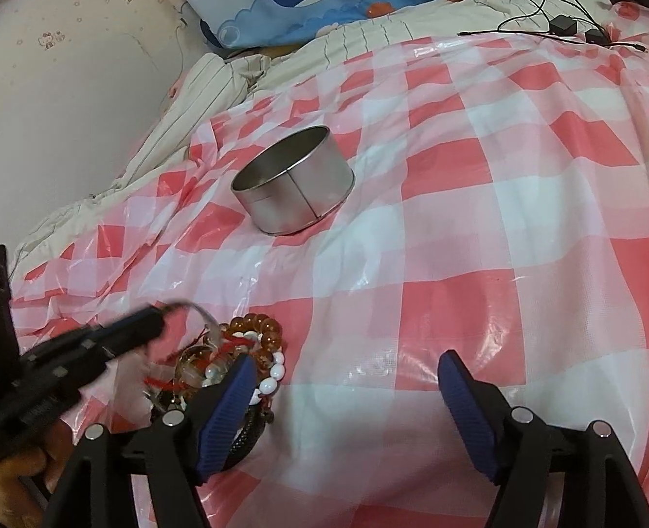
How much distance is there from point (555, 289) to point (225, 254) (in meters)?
0.240

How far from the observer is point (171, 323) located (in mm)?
231

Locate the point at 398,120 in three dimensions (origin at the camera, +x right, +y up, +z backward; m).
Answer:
(0.070, 0.143, -0.267)

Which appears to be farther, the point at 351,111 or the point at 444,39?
the point at 444,39

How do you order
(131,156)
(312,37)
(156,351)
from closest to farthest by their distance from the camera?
(156,351), (131,156), (312,37)

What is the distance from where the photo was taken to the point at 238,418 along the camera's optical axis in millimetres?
89

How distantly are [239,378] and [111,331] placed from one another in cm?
11.6

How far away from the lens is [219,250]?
25.8cm

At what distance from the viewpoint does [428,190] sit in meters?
0.169

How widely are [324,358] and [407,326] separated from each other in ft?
0.145

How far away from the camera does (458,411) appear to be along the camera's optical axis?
8.2 centimetres

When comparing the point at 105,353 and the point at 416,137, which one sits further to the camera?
the point at 416,137

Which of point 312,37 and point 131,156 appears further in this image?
point 312,37

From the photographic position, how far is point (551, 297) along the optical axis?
10.0cm

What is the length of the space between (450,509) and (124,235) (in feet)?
1.806

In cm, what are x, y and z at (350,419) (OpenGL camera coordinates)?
(1.0, -6.7, -11.7)

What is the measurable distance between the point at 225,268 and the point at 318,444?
6.49 inches

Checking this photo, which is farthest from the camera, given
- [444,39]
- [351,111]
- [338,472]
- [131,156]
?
[131,156]

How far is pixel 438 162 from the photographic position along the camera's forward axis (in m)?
0.180

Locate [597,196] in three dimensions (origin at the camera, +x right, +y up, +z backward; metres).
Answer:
(0.134, 0.037, -0.100)

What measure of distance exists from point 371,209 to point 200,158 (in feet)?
1.345

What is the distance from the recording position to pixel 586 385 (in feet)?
0.226

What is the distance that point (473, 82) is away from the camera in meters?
0.236
